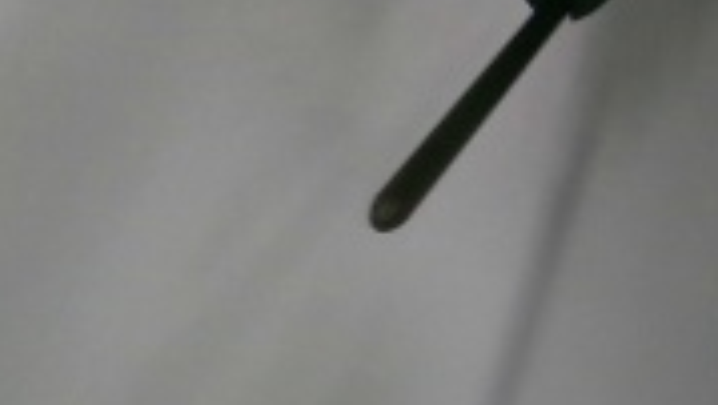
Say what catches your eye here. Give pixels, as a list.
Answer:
- pen (463, 118)

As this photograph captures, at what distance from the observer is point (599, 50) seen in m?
0.261

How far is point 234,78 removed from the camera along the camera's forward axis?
0.254 m

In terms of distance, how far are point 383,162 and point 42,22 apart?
0.387ft

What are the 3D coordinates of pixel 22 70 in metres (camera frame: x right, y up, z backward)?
(-0.101, 0.040, -0.255)

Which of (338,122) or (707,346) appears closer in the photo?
(707,346)

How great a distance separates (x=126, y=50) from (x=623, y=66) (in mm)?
145

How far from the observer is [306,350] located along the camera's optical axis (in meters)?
0.206

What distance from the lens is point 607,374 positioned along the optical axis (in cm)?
20.5

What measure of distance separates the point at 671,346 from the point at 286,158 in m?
0.107

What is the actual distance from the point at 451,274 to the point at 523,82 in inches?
2.65

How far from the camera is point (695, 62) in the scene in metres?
0.259

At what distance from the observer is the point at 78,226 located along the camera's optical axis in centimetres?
22.4

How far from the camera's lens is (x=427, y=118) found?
24.7 centimetres

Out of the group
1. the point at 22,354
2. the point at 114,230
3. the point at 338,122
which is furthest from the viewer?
the point at 338,122

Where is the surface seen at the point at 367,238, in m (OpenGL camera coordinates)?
(0.002, -0.009, -0.224)

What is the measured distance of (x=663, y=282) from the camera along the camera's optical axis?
218 mm

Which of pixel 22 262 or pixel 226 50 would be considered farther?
pixel 226 50
